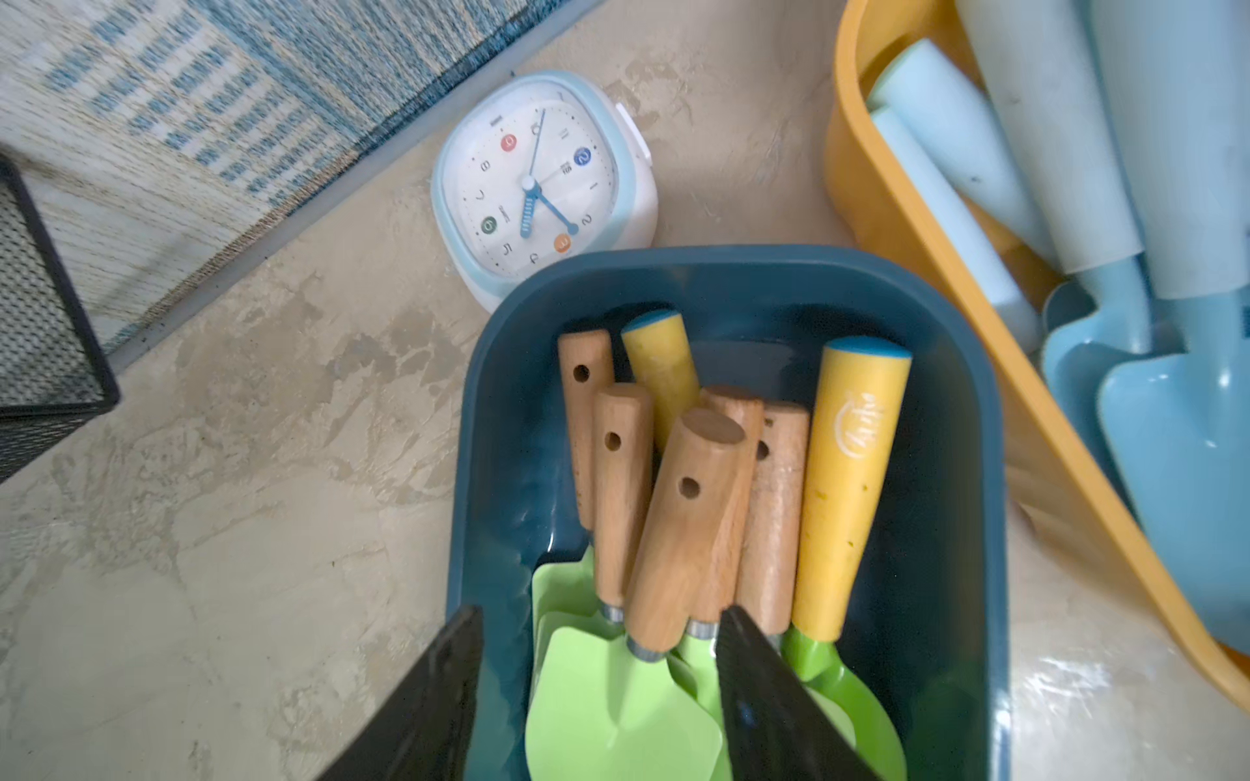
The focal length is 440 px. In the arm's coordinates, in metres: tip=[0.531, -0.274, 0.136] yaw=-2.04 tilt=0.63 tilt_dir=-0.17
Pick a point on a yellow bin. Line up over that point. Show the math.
Yellow bin: at (1061, 489)
Where the gripper would land: (641, 560)
Error right in the picture: about 0.122 m
Error up in the picture: about 0.024 m
Picture right, in the arm's axes = (cos(yaw), sin(yaw)) = (cos(-2.04), sin(-2.04)) = (-0.452, -0.892)
Picture up, in the arm's axes = (-sin(yaw), cos(yaw)) = (0.892, -0.452)
Move = error right * picture right + error up * picture up = 0.122 * (-0.452, -0.892) + 0.024 * (0.892, -0.452) = (-0.034, -0.120) m
Target = tip + move = (0.531, -0.274) + (-0.034, -0.120) = (0.497, -0.394) m
Distance to move = sqrt((-0.034)^2 + (-0.120)^2) = 0.125 m
Lined up before moving (within 0.02 m)? 0.125 >= 0.02, so no
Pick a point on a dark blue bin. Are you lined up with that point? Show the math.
Dark blue bin: at (765, 302)
Where the gripper would land: (641, 560)
Error right in the picture: about 0.046 m
Error up in the picture: about 0.085 m
Picture right, in the arm's axes = (cos(yaw), sin(yaw)) = (cos(-2.04), sin(-2.04)) = (-0.452, -0.892)
Picture up, in the arm's axes = (-sin(yaw), cos(yaw)) = (0.892, -0.452)
Move = error right * picture right + error up * picture up = 0.046 * (-0.452, -0.892) + 0.085 * (0.892, -0.452) = (0.055, -0.079) m
Target = tip + move = (0.531, -0.274) + (0.055, -0.079) = (0.586, -0.353) m
Distance to move = sqrt(0.055^2 + (-0.079)^2) = 0.096 m
Lined up (within 0.02 m)? 0.096 >= 0.02, so no
